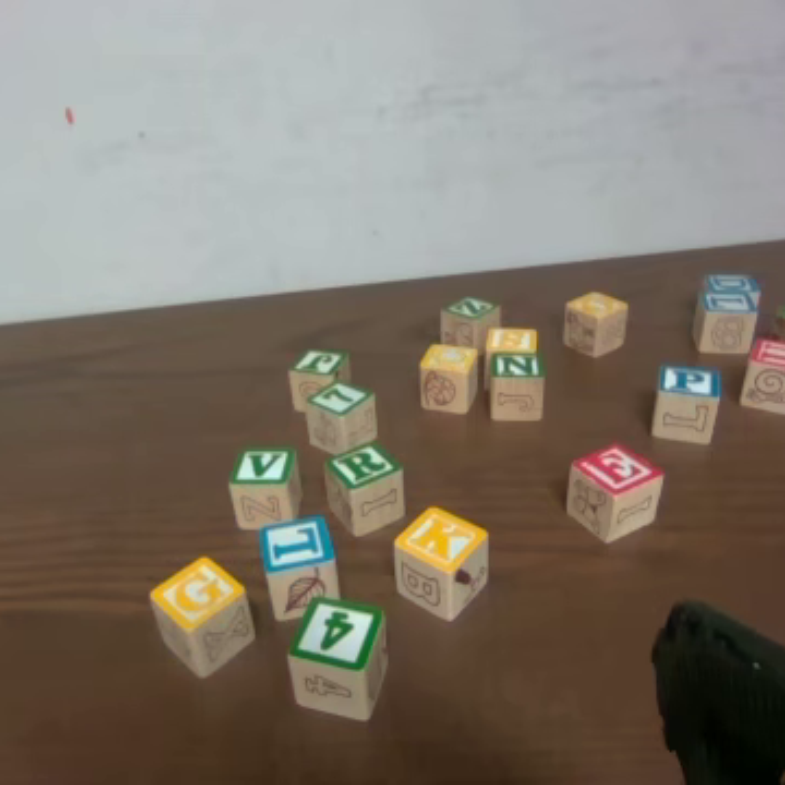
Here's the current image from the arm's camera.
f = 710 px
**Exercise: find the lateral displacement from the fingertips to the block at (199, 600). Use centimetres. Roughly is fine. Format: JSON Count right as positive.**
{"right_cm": -4}

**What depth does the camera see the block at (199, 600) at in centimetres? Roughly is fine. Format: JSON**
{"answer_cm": 29}

